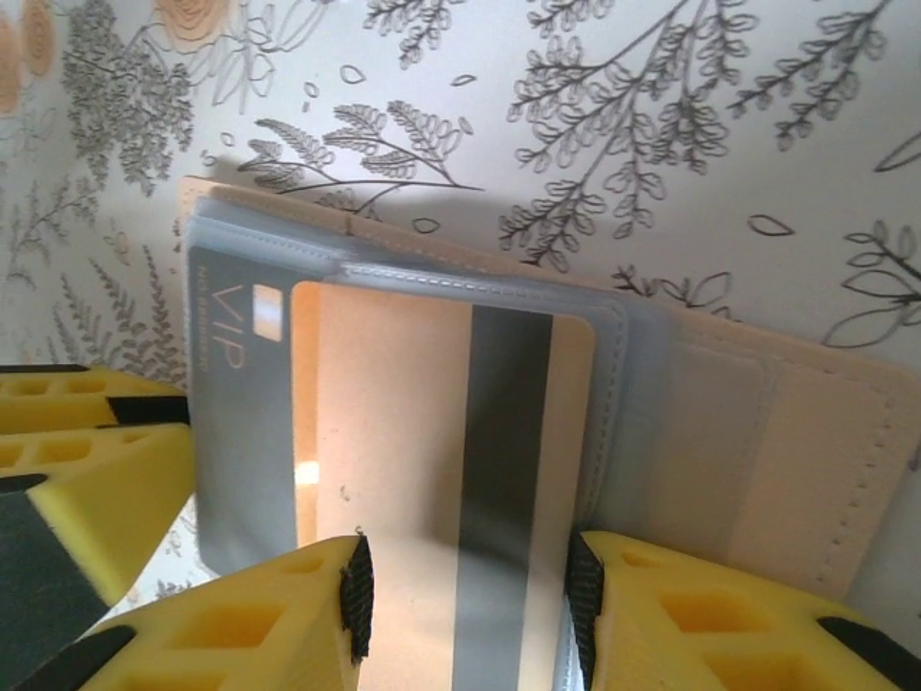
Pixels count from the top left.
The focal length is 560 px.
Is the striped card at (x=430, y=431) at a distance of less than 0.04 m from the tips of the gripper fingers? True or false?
True
